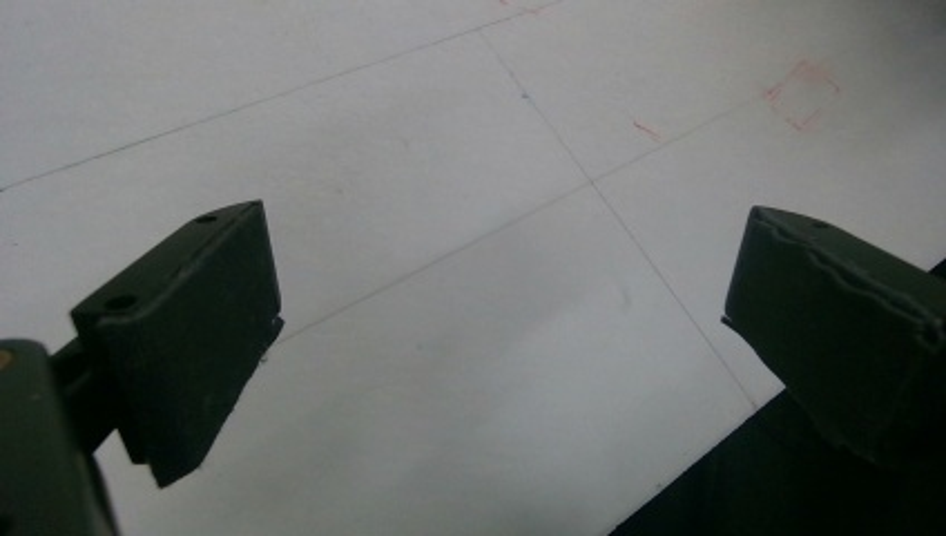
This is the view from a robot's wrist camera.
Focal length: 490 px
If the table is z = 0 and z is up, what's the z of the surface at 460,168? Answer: It's 0.000 m up.
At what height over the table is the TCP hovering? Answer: I'd estimate 0.069 m.
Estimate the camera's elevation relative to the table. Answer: The camera is at 0.165 m.
